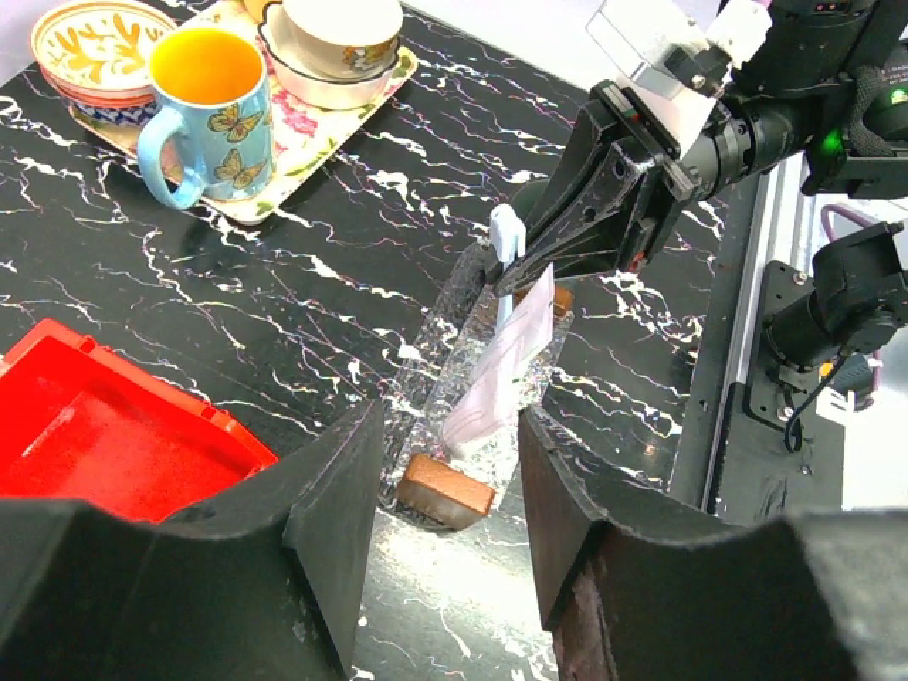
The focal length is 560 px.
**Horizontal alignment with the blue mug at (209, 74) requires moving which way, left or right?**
left

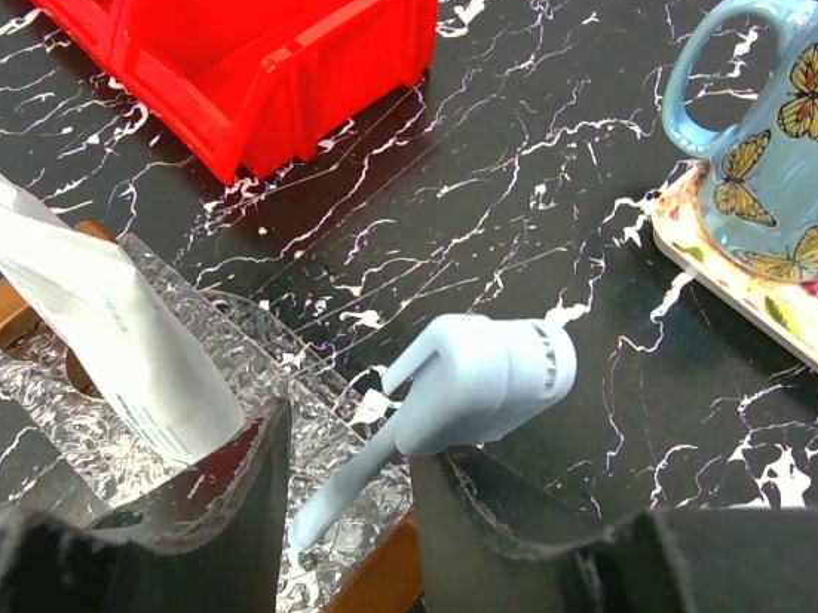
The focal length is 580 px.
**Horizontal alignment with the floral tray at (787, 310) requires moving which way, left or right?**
right

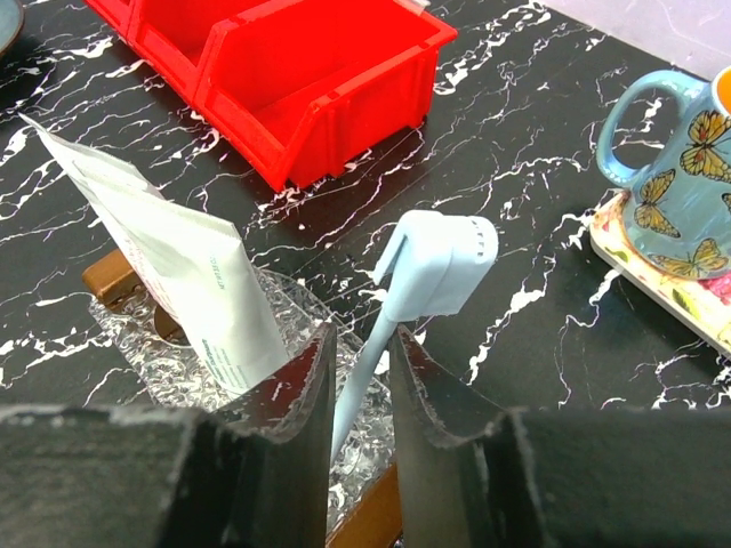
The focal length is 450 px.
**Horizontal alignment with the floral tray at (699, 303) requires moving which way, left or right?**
right

